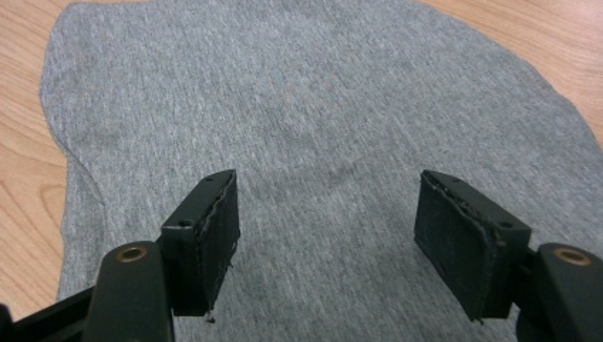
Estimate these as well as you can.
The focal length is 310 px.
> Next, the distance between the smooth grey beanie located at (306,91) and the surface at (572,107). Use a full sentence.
In the real scene, the smooth grey beanie located at (306,91) and the surface at (572,107) are separated by 11.9cm, point to point.
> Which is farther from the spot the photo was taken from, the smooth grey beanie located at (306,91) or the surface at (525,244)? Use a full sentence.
When the smooth grey beanie located at (306,91) and the surface at (525,244) are compared by camera distance, the farther is the smooth grey beanie located at (306,91).
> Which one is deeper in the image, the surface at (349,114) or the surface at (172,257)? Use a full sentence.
As for the surface at (172,257) and the surface at (349,114), the farther away is the surface at (349,114).
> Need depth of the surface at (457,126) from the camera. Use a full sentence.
Relative to the camera, the surface at (457,126) sits at a depth of 13.6cm.
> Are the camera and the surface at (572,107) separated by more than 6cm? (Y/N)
Y
